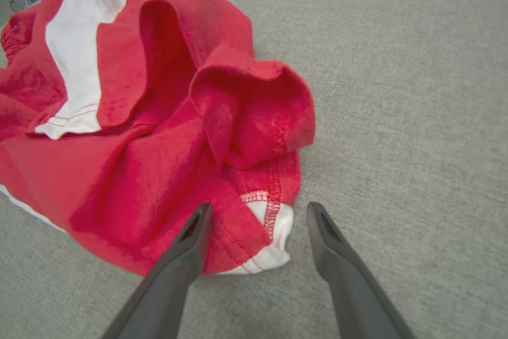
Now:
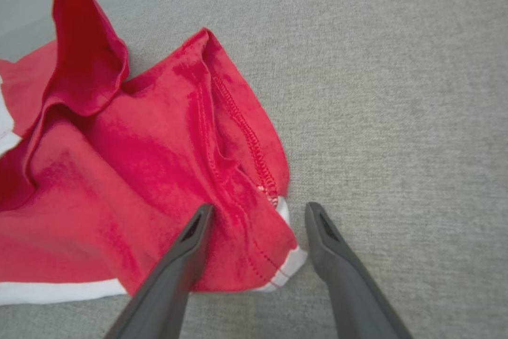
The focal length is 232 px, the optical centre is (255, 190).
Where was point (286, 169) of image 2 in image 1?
moved
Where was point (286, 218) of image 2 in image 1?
moved
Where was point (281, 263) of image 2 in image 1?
moved
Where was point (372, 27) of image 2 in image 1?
out of view
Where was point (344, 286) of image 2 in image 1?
on the gripper
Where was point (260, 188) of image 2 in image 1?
moved
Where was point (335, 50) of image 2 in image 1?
out of view
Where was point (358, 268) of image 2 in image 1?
on the gripper
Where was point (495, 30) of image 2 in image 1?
out of view
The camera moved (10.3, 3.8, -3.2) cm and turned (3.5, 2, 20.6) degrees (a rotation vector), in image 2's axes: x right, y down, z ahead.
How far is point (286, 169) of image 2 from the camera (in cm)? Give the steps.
Match in image 1: it moved, so can't triangulate
Depth by eye ≈ 10.5 cm
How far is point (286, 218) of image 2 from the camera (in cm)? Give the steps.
Match in image 1: it moved, so can't triangulate
Depth by eye ≈ 9.8 cm
